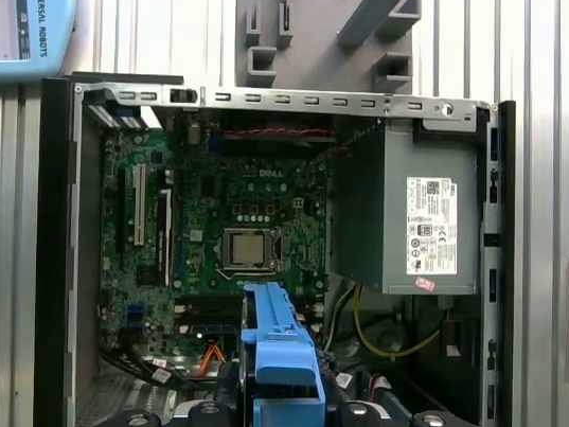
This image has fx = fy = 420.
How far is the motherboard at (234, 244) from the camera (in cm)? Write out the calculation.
Real span ~ 24.6 cm
Endpoints: (102, 241), (328, 247)
Span in pixels = sqrt((328 - 102)**2 + (247 - 241)**2) = 226 px
Distance = focal length * real span / span in pixels = 420 * 24.6 / 226 = 45.7 cm
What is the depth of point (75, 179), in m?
0.298
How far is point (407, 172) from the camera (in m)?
0.334
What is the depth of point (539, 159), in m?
0.513
